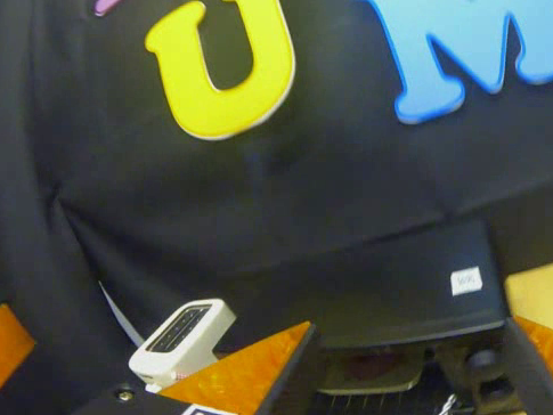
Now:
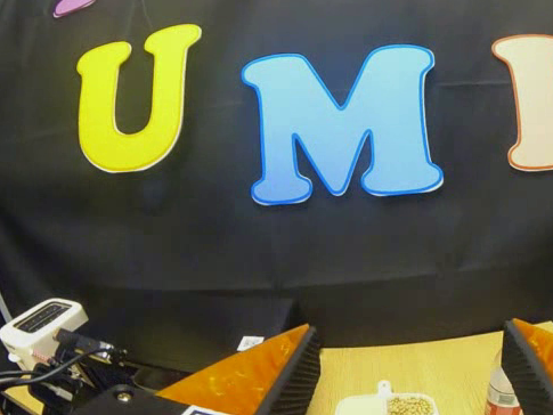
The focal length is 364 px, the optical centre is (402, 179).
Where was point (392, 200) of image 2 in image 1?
[552, 86]
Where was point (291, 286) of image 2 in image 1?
[464, 210]
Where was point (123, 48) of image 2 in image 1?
[195, 8]
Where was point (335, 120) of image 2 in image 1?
[469, 10]
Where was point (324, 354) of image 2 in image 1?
[513, 282]
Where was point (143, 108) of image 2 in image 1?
[241, 57]
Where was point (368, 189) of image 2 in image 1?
[526, 77]
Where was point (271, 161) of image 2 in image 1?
[410, 70]
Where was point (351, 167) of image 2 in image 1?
[502, 54]
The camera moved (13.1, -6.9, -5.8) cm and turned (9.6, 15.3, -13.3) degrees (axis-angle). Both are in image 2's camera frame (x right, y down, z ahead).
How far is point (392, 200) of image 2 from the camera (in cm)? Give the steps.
Same point in image 1: (552, 86)
Lens distortion: too large to triangulate
Estimated depth ≈ 63.1 cm
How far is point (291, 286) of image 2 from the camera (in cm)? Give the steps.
Same point in image 1: (464, 210)
Lens distortion: too large to triangulate
Estimated depth ≈ 63.4 cm
